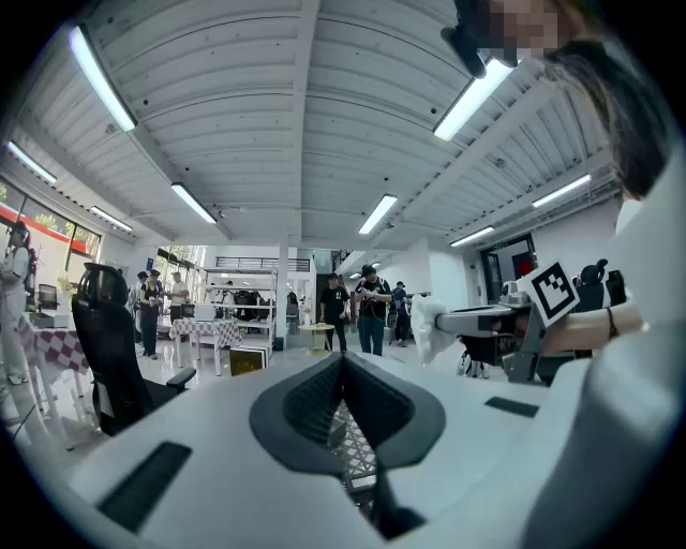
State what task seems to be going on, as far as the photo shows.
unclear; possibly handling or demonstrating gripper devices
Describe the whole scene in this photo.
A fisheye view shows a bright indoor room with a white ribbed ceiling and long strip lights, where several people stand in the background. A black office chair and tables with checkered cloths are on the left, and a person with long dark hair and a blurred face leans in at the upper right. The white and black gripper fills the foreground, and a device with a black-and-white square marker is on the right.
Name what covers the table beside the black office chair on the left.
a checkered cloth
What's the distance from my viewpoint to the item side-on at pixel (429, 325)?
0.20 m
